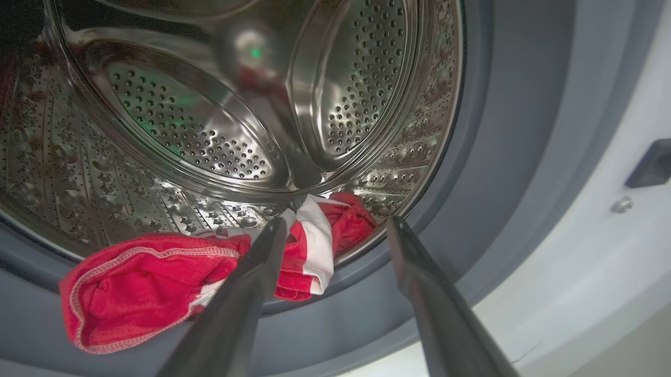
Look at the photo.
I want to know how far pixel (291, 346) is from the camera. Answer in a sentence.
Pixel (291, 346) sits about 7 inches away.

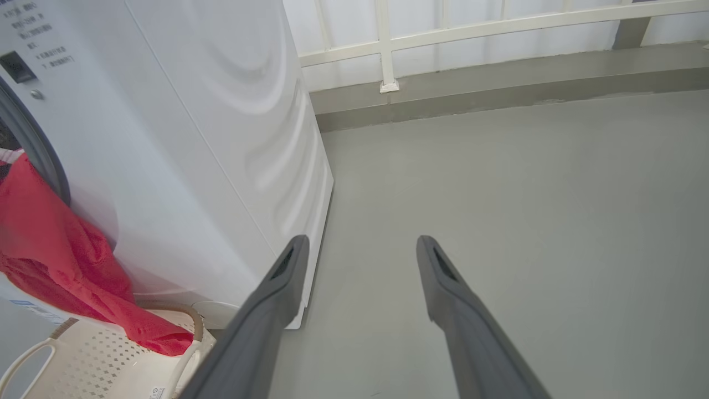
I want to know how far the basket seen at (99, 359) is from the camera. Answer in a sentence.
The basket seen at (99, 359) sits about 18 inches away.

